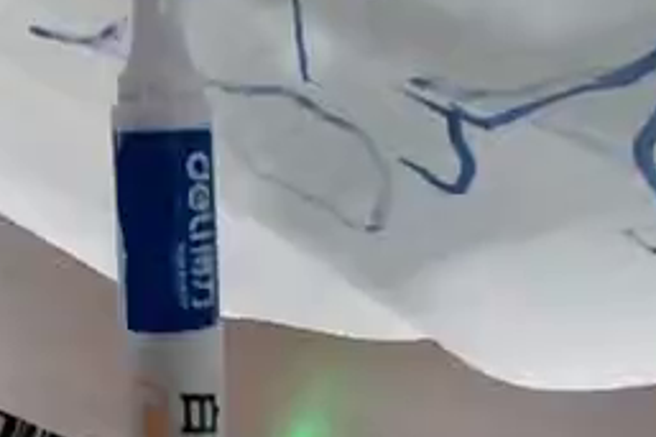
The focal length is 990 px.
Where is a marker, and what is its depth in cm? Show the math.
Position in the image: (164, 116)
Endpoints: (132, 364), (221, 361)
Size in the image = sqrt((221 - 132)**2 + (364 - 361)**2) = 89 px
Actual size ~ 1.3 cm
Distance = focal length * actual size / size in the image = 990 * 1.3 / 89 = 14.5 cm
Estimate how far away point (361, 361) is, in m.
0.352
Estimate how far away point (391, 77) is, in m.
0.145
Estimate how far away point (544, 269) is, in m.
0.185
